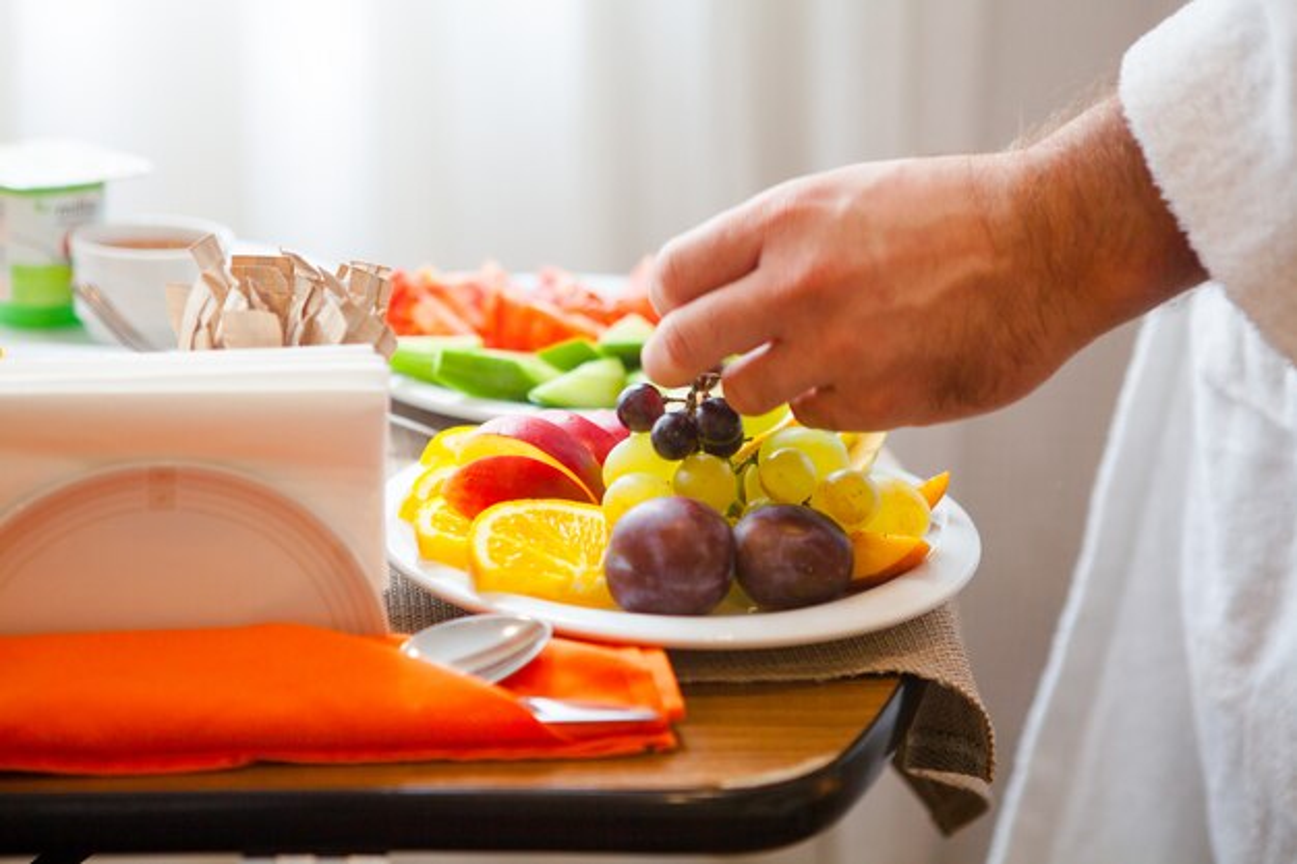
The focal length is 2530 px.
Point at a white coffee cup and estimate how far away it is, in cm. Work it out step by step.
Location: (139, 268)
Opposite edges: (77, 311), (214, 222)
Apparent size = √((214 - 77)² + (311 - 222)²) = 163 px
True size ≈ 9.5 cm
Depth = focal length · true size / apparent size = 2530 · 9.5 / 163 = 147.5 cm
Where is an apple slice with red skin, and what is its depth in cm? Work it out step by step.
Location: (508, 483)
Opposite edges: (442, 487), (583, 485)
Apparent size = √((583 - 442)² + (487 - 485)²) = 141 px
True size ≈ 6.1 cm
Depth = focal length · true size / apparent size = 2530 · 6.1 / 141 = 109.5 cm
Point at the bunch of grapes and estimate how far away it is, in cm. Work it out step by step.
Location: (738, 512)
Opposite edges: (606, 483), (867, 521)
Apparent size = √((867 - 606)² + (521 - 483)²) = 264 px
True size ≈ 11.1 cm
Depth = focal length · true size / apparent size = 2530 · 11.1 / 264 = 106.4 cm
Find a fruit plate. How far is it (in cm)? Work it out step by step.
Location: (711, 626)
Opposite edges: (392, 564), (956, 593)
Apparent size = √((956 - 392)² + (593 - 564)²) = 565 px
True size ≈ 22.8 cm
Depth = focal length · true size / apparent size = 2530 · 22.8 / 565 = 102.1 cm
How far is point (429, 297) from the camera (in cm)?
154.5
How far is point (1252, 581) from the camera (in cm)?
148.7
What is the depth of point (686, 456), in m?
1.087
